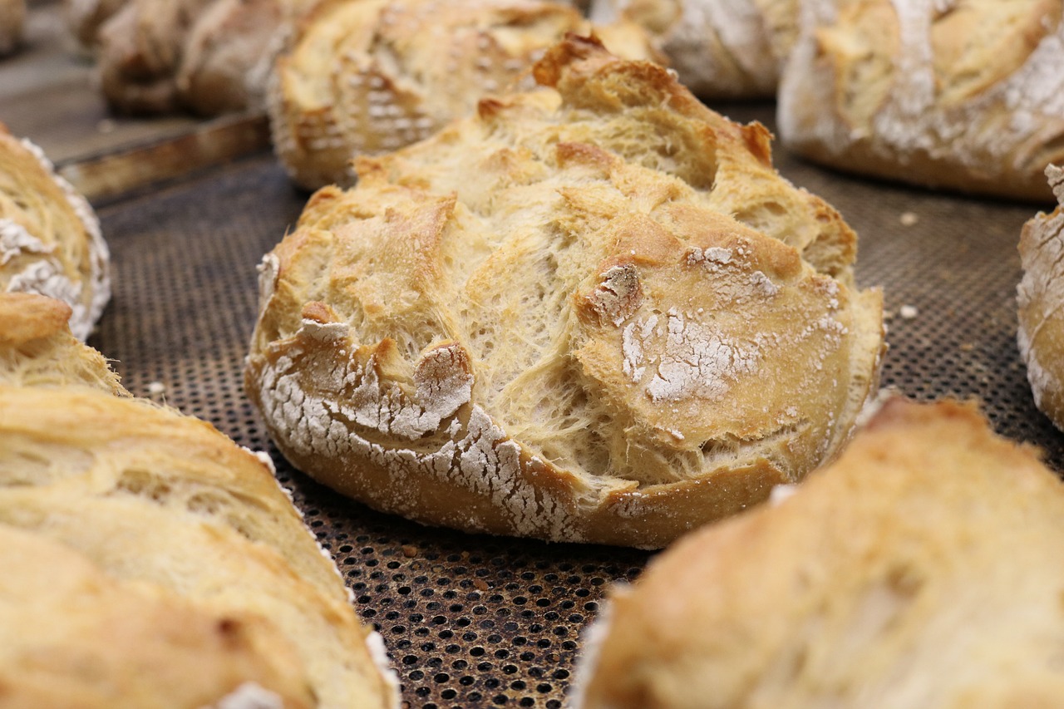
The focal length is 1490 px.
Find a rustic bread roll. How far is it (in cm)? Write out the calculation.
Pixel: (565, 318)
Edge pixels: (254, 344), (876, 292)
Apparent span = √((876 - 254)² + (344 - 292)²) = 624 px
True span ≈ 11.5 cm
Depth = focal length × true span / apparent span = 1490 × 11.5 / 624 = 27.5 cm
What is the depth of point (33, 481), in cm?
21.1
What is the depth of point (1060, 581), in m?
0.191
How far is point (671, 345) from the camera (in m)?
0.266
